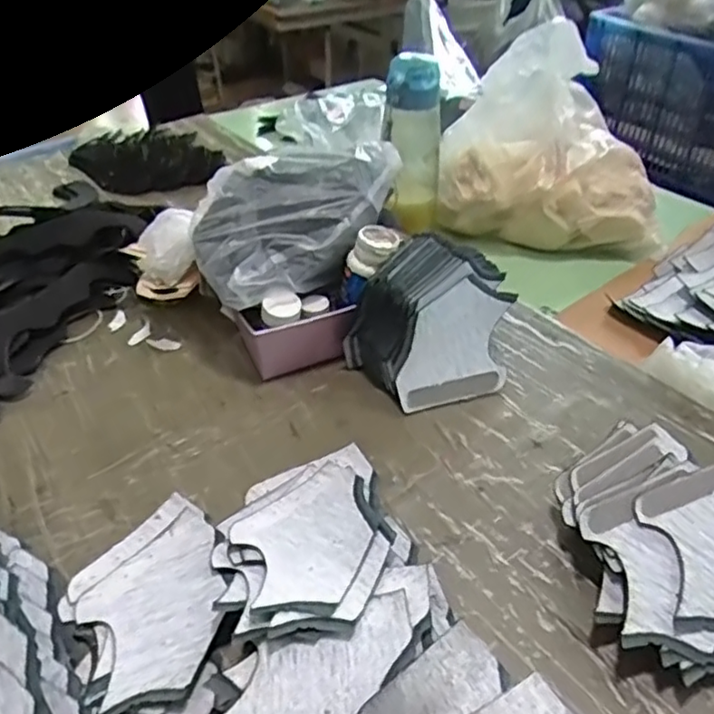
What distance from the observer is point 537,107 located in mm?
878

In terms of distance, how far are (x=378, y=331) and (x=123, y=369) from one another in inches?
10.29

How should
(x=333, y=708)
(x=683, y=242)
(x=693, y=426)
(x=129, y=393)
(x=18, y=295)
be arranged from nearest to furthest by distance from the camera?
(x=333, y=708) < (x=693, y=426) < (x=129, y=393) < (x=18, y=295) < (x=683, y=242)

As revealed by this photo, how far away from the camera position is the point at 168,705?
15.63 inches

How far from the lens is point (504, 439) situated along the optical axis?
555 mm

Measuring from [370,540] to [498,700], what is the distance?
0.411 feet

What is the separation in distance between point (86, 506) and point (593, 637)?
15.20 inches

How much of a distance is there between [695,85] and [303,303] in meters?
1.226

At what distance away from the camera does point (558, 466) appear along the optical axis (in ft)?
1.760

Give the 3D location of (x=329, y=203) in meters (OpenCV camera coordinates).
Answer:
(-0.026, -0.142, 0.605)

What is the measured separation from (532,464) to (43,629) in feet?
1.231

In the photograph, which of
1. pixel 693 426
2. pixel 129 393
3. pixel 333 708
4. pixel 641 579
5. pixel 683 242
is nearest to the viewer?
pixel 333 708

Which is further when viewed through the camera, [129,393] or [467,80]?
[467,80]

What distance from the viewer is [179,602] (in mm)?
442

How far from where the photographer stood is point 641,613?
40.3cm

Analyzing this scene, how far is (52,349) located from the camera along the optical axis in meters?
0.678

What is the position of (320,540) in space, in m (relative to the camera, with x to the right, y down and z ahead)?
(-0.026, 0.129, 0.459)

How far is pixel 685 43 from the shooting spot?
4.383ft

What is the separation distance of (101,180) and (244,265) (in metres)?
0.477

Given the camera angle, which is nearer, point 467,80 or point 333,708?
point 333,708

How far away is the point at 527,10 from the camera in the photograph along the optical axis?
169.0 centimetres

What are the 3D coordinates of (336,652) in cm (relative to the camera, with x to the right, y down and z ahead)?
(-1.2, 17.9, 39.6)

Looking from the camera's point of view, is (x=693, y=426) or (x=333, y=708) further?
(x=693, y=426)
